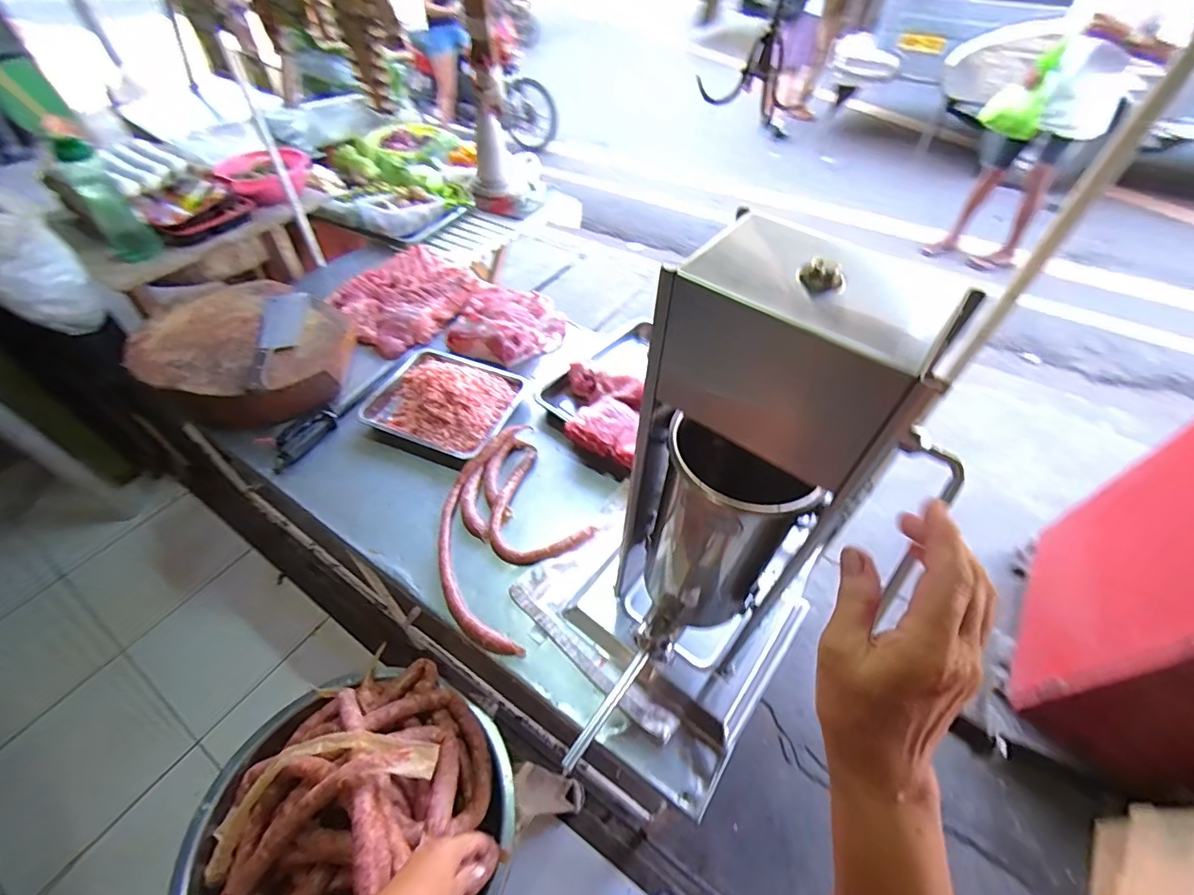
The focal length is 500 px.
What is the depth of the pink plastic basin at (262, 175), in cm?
139.3
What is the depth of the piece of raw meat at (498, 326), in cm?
124.9
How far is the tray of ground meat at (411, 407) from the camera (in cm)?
106.9
